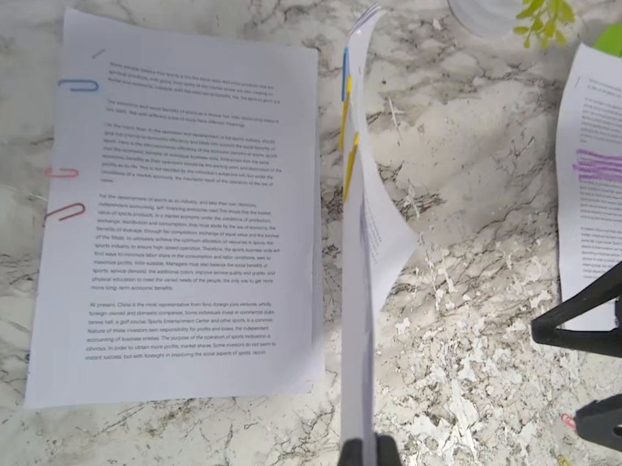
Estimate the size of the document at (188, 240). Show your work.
Physical size ≈ 30.2 cm
Opposite edges: (172, 398), (209, 37)
Apparent size = √((209 − 172)² + (398 − 37)²) = 363 px
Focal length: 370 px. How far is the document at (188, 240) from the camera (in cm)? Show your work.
Depth = focal length × physical size / apparent size = 370 × 30.2 / 363 = 30.8 cm
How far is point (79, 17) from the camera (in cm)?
32.3
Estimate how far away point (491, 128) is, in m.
0.41
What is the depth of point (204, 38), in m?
0.35
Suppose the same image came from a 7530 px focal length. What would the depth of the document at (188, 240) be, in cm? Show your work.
Depth = focal length × physical size / apparent size = 7530 × 30.2 / 363 = 626.5 cm
